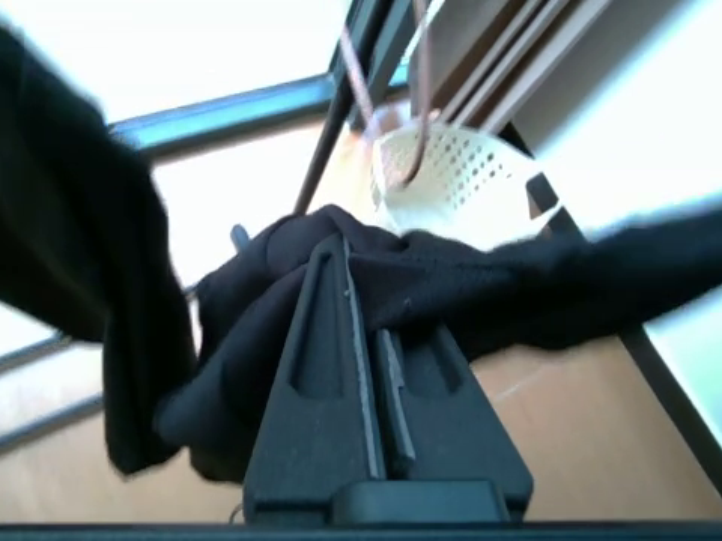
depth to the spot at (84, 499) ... 0.96 m
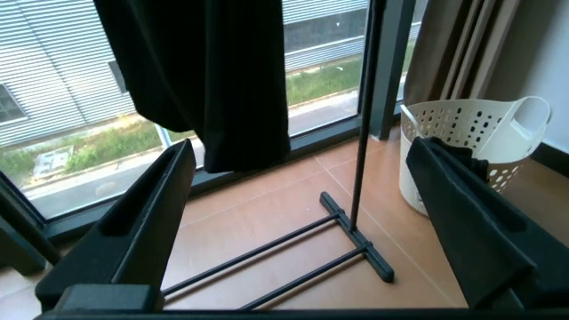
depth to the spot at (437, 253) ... 0.56 m
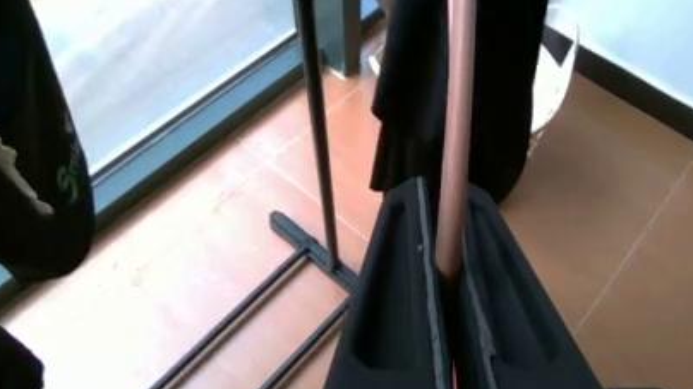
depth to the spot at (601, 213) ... 1.29 m
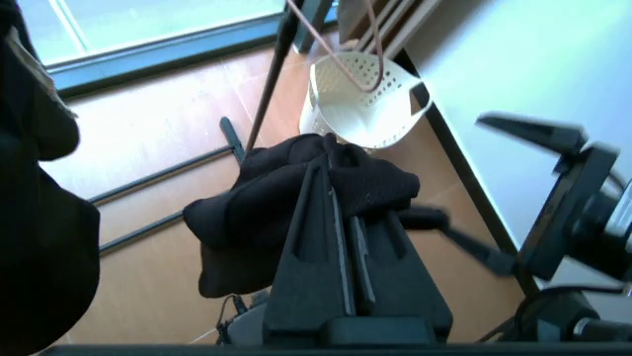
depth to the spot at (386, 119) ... 1.30 m
